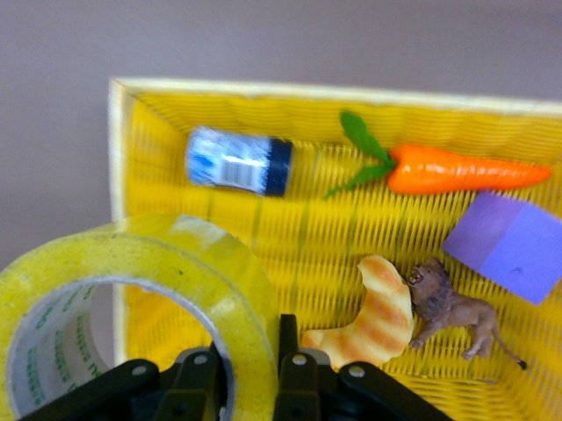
Prompt: Is the tape at (149,286) nearer than 7 cm to the camera or not? (Y/N)
Response: N

Prompt: Please tell me the depth of the surface at (33,336) as seen from the camera. (Unit: centimetres) Roughly is fine.
Response: 12 cm

Prompt: how far apart the surface at (43,220) and the tape at (149,286)
(Unit: centimetres) Roughly is fine.
Response: 29 cm

Prompt: Is the surface at (43,220) nearer than 52 cm to the camera or not? (Y/N)
Response: Y

